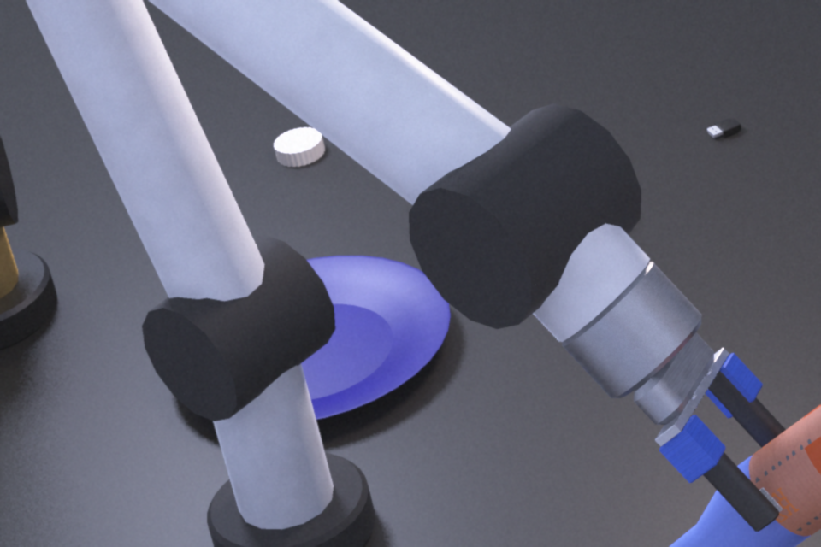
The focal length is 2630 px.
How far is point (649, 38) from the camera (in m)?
2.591
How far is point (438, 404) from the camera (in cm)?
214.1
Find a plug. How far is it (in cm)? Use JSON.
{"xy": [725, 128], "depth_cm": 240.2}
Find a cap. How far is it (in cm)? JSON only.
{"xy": [299, 147], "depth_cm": 251.1}
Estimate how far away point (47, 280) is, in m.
2.361
